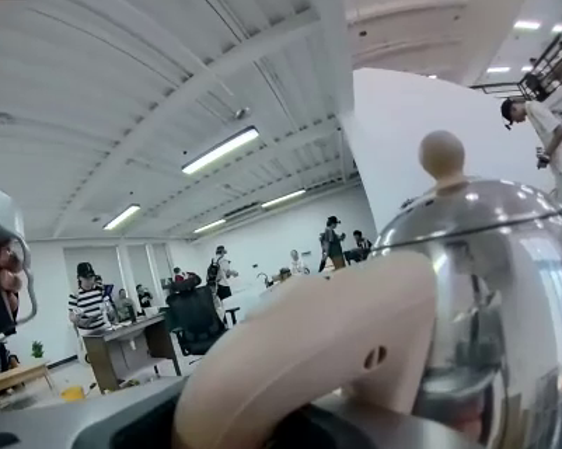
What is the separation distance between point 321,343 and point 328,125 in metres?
3.748

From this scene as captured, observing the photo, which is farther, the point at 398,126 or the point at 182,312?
the point at 398,126

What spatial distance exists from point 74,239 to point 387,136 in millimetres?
6127

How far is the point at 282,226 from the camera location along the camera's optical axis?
5267 mm

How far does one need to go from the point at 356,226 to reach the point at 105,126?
16.514ft

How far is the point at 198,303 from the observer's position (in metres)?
2.025

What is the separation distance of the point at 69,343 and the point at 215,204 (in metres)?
4.493

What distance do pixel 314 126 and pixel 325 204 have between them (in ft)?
7.116

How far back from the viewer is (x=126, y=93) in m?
1.618

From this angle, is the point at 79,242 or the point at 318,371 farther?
the point at 79,242

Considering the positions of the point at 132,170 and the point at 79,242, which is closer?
the point at 132,170

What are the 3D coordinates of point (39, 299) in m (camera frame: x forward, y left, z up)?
(2.205, 4.542, -1.180)

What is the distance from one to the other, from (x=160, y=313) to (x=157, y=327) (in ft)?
0.606

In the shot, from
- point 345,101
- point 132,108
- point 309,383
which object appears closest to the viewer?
point 309,383

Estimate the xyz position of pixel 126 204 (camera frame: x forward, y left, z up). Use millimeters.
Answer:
(3496, 2949, 542)

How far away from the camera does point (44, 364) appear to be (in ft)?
3.735

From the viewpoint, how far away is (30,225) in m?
2.296

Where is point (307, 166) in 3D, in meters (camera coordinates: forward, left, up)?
(4.820, -0.596, 1.271)

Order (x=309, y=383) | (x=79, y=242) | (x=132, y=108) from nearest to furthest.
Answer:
(x=309, y=383), (x=132, y=108), (x=79, y=242)

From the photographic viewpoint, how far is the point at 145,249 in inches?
177.59

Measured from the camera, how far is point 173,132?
2448 mm

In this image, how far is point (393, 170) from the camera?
2900 millimetres

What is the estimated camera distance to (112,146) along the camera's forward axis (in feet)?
6.943
